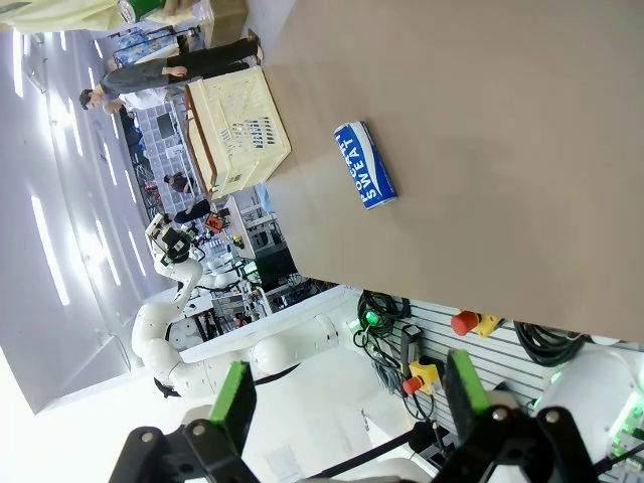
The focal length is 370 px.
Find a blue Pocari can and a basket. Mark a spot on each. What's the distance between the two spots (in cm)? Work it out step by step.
Blue Pocari can: pixel (374, 186), depth ≈ 50.9 cm
Basket: pixel (237, 141), depth ≈ 79.4 cm
Difference in the image plane ≈ 31.4 cm
Depth difference = 79.4 - 50.9 = 28.5 cm
Distance = √(difference in the image plane² + depth difference²) = √(31.4² + 28.5²) = 42.4 cm
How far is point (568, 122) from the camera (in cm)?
24.7
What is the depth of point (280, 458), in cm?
175.4
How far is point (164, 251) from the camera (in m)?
1.11
